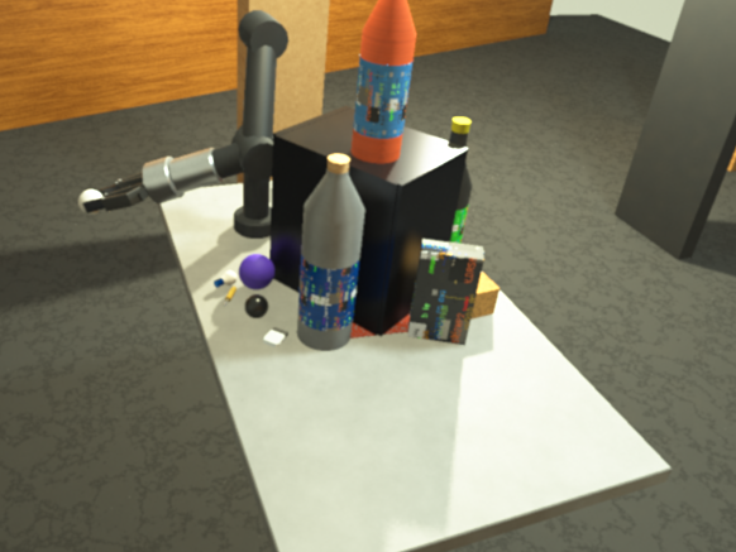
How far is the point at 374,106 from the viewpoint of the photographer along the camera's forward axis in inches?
38.71

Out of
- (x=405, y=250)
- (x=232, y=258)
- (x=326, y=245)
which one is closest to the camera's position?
(x=326, y=245)

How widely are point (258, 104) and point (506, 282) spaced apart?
5.396 feet

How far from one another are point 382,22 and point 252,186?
1.550 feet

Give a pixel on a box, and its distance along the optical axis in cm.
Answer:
(445, 291), 108.1 cm

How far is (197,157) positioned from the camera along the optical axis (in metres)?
1.138

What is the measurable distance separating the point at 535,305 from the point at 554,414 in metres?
1.497

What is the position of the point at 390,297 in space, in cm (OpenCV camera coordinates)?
(3.4, 3.4, 109.9)

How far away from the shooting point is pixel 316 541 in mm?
812

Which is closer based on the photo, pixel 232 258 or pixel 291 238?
pixel 291 238

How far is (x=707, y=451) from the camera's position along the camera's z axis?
6.511 feet

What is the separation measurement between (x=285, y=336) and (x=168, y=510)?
0.779 m

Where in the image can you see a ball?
[256,272]

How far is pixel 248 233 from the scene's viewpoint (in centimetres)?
132.9

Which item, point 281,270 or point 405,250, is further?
point 281,270

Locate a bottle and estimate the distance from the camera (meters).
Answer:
[385,67], 0.950 meters

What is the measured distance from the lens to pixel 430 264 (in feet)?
3.469

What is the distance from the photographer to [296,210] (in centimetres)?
112.5

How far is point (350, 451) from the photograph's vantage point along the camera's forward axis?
92.8 centimetres

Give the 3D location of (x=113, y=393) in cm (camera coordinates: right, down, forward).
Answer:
(-71.3, 32.9, 191.4)
